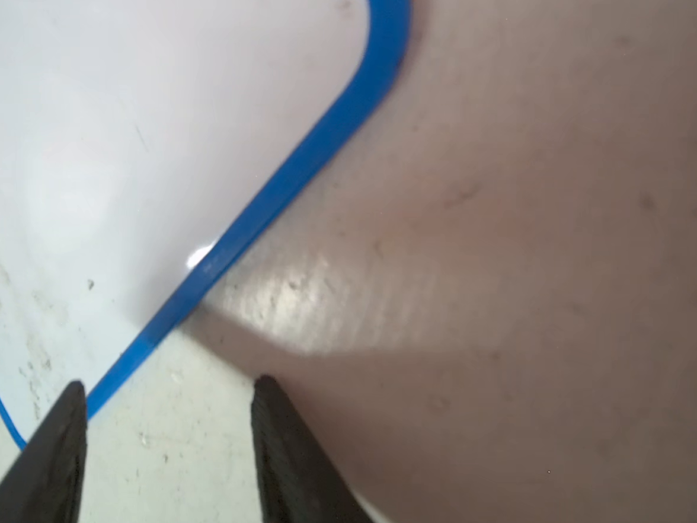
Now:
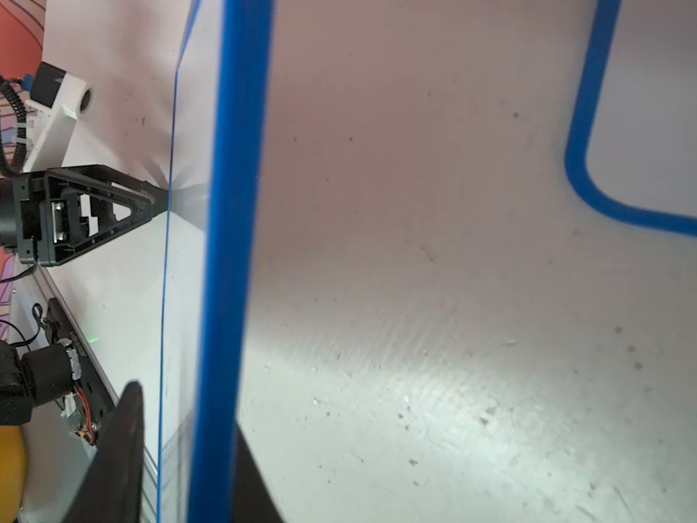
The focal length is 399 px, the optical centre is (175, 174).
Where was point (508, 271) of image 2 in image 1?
[451, 18]
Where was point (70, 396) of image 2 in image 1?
out of view
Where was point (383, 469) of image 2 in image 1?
out of view
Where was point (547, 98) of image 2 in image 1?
out of view
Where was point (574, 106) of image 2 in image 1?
out of view
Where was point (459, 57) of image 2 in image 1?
out of view
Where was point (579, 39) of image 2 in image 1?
out of view
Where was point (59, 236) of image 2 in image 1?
out of view
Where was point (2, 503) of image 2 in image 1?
out of view
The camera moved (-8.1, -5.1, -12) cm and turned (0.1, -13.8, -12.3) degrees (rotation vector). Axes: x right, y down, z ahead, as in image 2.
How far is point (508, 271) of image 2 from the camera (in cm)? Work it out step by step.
Match in image 1: (451, 18)
Lens distortion: small, but non-square pixels can throw off triangulation
Depth by eye ≈ 17.2 cm
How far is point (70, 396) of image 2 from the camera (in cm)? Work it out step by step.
Match in image 1: out of view, so can't triangulate
Depth by eye ≈ 53.0 cm
